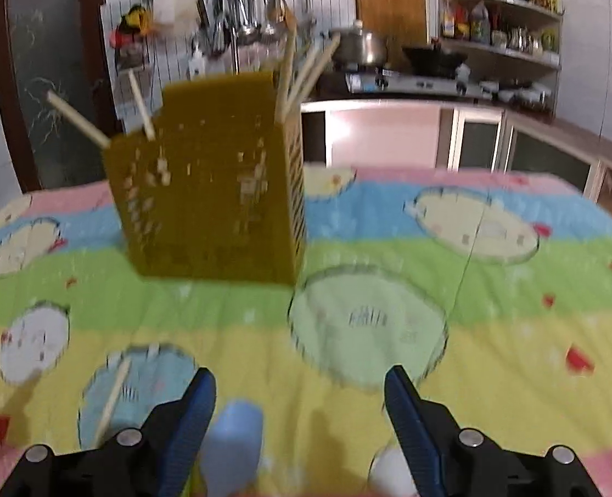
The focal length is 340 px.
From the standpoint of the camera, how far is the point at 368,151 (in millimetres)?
1290

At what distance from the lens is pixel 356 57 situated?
3.931ft

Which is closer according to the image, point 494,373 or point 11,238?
point 494,373

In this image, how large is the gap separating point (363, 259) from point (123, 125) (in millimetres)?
1537

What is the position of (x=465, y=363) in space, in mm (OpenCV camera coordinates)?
(105, 73, 194)

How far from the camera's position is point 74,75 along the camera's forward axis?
3.794 ft

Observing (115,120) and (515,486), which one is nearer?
(515,486)

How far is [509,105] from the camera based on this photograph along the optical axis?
56.92 inches

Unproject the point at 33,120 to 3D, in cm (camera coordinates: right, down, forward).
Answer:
(-132.1, -67.8, 117.4)

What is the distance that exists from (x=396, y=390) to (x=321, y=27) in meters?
1.71

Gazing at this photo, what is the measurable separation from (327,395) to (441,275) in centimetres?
14.6

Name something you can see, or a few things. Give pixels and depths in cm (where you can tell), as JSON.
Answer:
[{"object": "striped cartoon-print cloth", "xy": [489, 317], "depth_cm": 22.3}, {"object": "wok", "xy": [434, 59], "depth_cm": 125.8}, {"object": "wooden door", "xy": [41, 59]}]

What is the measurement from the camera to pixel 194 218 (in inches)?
9.82

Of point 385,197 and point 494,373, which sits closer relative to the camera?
point 494,373

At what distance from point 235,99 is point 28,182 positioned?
1733 millimetres

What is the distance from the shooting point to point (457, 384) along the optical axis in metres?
0.18

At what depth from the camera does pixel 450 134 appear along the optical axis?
1.31m

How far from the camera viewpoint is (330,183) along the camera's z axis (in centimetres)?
42.1
